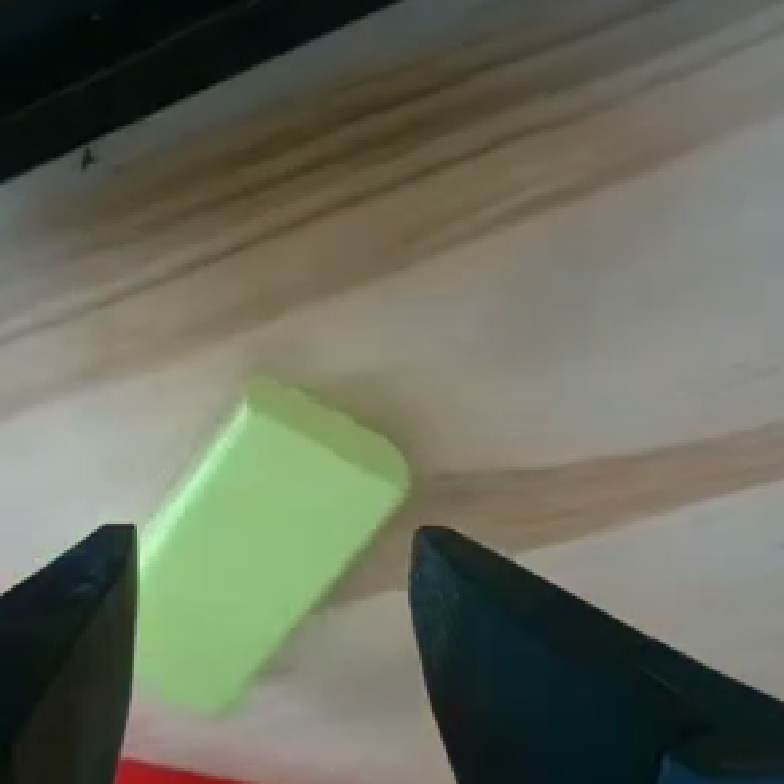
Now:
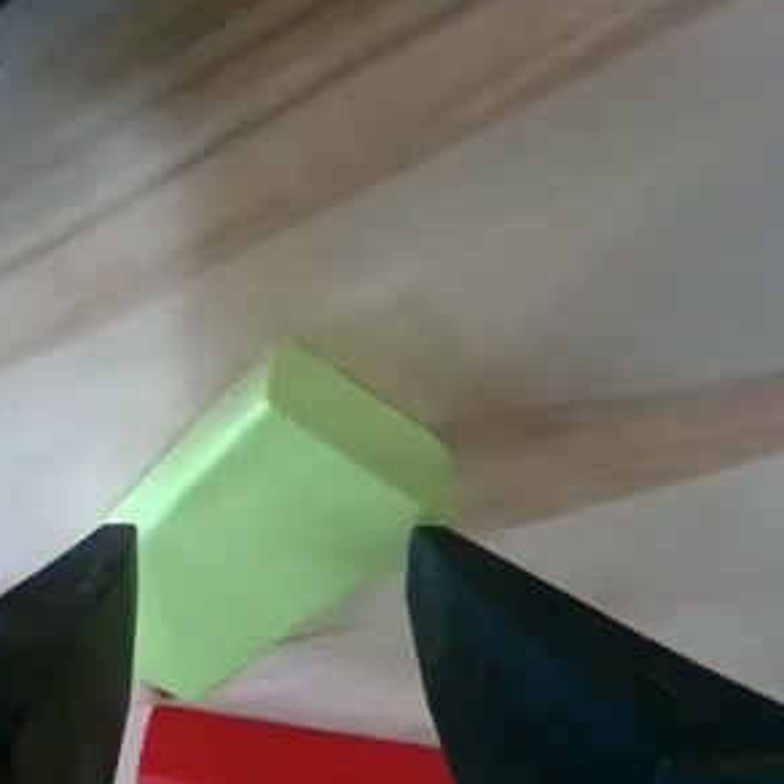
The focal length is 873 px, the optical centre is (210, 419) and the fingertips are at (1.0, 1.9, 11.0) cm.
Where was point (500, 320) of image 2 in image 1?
[442, 396]
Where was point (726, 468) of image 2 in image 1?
[584, 536]
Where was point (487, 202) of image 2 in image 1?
[441, 305]
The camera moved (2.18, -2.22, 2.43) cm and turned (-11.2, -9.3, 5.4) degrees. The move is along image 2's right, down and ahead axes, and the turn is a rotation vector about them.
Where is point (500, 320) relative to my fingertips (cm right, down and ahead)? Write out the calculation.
In image 1: (442, 396)
Lens distortion: small
With the camera's turn undone = (442, 396) rotated by (11.2, 9.3, -5.4) degrees = (599, 184)
Disparity in y = 184 - 320 = -136 px
Pixels from centre = 184 - 419 = -235 px
Depth = (focal length * move down - pixels from centre * move ahead) / disparity = (873 * (-2.22) - (-235) * 2.43) / (-136) = (-1938.06 - (-571.05)) / (-136) = -1367.01 / (-136) = 10.1 cm
Right of the camera = (x - centre x) * depth / focal length = (500 - 210) * 10.1 / 873 = 3.4 cm
Down from the camera = (y - centre y) * depth / focal length = (320 - 419) * 10.1 / 873 = -1.1 cm
From the fingertips = (right, down, depth) - fingertips = (3.4, -1.1, 10.1) - (1.0, 1.9, 11.0) = (2.4, -3.0, -0.9) cm
Would closing now pinch that exact spot? no
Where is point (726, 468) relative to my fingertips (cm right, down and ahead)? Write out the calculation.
In image 1: (584, 536)
Lens distortion: small
With the camera's turn undone = (584, 536) rotated by (11.2, 9.3, -5.4) degrees = (767, 321)
Disparity in y = 321 - 468 = -147 px
Pixels from centre = 321 - 419 = -98 px
Depth = (focal length * move down - pixels from centre * move ahead) / disparity = (873 * (-2.22) - (-98) * 2.43) / (-147) = (-1938.06 - (-238.14)) / (-147) = -1699.92 / (-147) = 11.6 cm
Right of the camera = (x - centre x) * depth / focal length = (726 - 210) * 11.6 / 873 = 6.9 cm
Down from the camera = (y - centre y) * depth / focal length = (468 - 419) * 11.6 / 873 = 0.7 cm
From the fingertips = (right, down, depth) - fingertips = (6.9, 0.7, 11.6) - (1.0, 1.9, 11.0) = (5.9, -1.2, 0.6) cm
Would closing now pinch that exact spot? no
